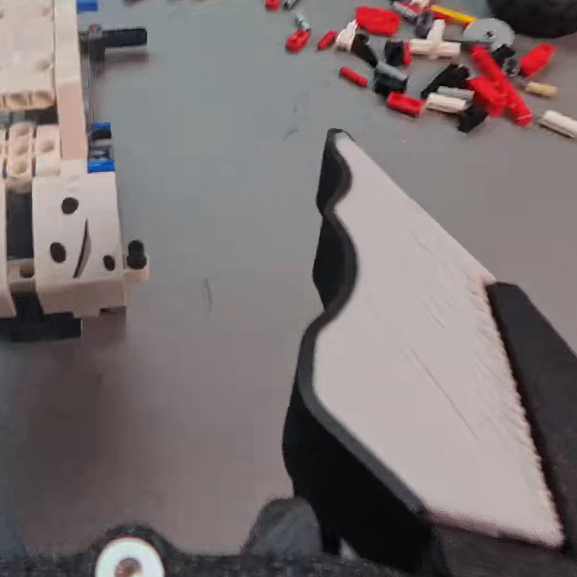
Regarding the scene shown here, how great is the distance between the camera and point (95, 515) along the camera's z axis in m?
0.19

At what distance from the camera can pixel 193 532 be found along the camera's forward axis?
0.653ft

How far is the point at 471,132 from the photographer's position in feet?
1.01

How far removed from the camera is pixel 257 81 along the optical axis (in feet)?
0.99

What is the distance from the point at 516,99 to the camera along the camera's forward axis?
12.26 inches

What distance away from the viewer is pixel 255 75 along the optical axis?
12.03 inches
